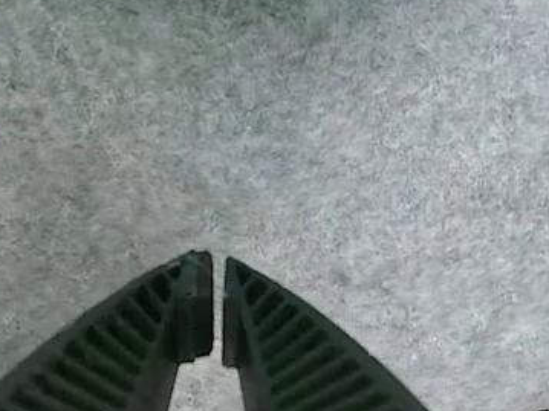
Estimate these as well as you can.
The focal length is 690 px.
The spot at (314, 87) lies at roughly two hundred fifty-seven millimetres from the camera.
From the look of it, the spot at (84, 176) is two hundred fifty-one millimetres from the camera.
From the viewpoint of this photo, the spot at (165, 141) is two hundred fifty-two millimetres away.
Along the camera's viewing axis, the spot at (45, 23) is two hundred thirty-five millimetres out.
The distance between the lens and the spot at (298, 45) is two hundred fifty-two millimetres.
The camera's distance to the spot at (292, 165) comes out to two hundred sixty-two millimetres.
